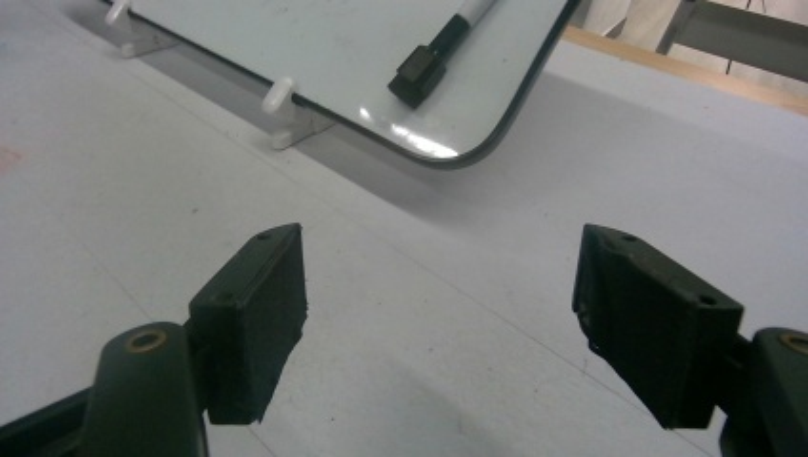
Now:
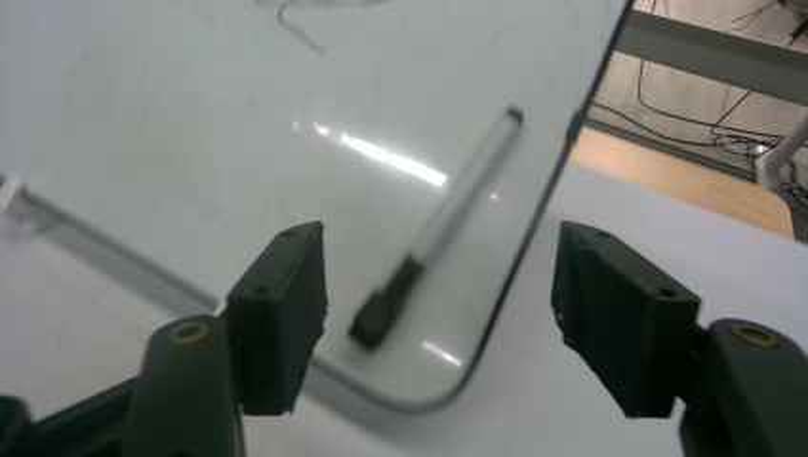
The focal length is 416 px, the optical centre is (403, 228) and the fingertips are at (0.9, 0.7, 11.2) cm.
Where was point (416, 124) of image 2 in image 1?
out of view
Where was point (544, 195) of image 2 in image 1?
out of view
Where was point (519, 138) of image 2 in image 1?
out of view
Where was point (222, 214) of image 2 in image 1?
[290, 11]
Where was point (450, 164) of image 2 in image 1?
out of view
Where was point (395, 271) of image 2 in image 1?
[443, 25]
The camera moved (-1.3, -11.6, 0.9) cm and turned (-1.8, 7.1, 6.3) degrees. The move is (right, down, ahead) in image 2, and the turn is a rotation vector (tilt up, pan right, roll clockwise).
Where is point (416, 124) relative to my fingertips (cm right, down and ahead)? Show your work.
Match in image 1: out of view, so can't triangulate
Depth by eye ~ 19.2 cm
Right of the camera = (x - centre x) * depth / focal length = (416 - 403) * 19.2 / 416 = 0.6 cm
Down from the camera = (y - centre y) * depth / focal length = (124 - 228) * 19.2 / 416 = -4.8 cm
Offset = (right, down, depth) - fingertips = (0.6, -4.8, 19.2) - (0.9, 0.7, 11.2) = (-0.3, -5.5, 8.0) cm
Between the fingers? no
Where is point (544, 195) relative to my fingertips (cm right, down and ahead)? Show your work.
Match in image 1: out of view, so can't triangulate
Depth by eye ~ 17.5 cm
Right of the camera = (x - centre x) * depth / focal length = (544 - 403) * 17.5 / 416 = 5.9 cm
Down from the camera = (y - centre y) * depth / focal length = (195 - 228) * 17.5 / 416 = -1.4 cm
Offset = (right, down, depth) - fingertips = (5.9, -1.4, 17.5) - (0.9, 0.7, 11.2) = (5.0, -2.1, 6.3) cm
Between the fingers? no
